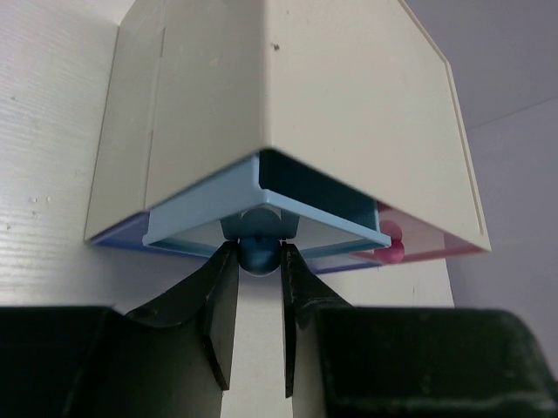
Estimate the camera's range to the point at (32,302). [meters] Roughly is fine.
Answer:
0.18
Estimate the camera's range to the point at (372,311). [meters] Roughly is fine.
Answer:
0.03
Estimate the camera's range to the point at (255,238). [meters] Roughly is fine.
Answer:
0.14
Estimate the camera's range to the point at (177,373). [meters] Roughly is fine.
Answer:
0.06
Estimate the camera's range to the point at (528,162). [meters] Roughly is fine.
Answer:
0.62
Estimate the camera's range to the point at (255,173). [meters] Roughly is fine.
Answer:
0.10
